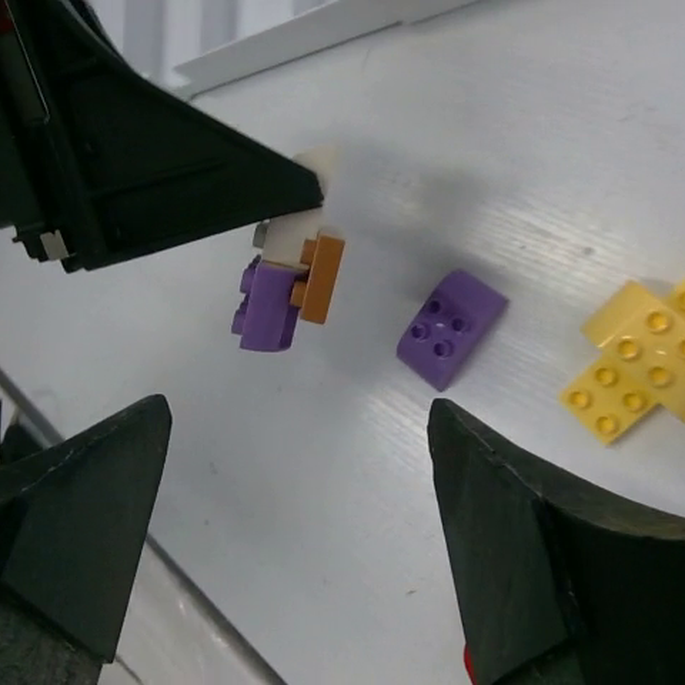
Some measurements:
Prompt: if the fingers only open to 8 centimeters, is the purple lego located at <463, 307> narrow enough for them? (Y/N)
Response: Y.

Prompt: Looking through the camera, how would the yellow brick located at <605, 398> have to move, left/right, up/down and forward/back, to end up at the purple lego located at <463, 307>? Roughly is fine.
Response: Left by 6 centimeters; up by 4 centimeters; forward by 3 centimeters.

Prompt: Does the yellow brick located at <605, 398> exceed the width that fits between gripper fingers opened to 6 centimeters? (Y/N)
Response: N.

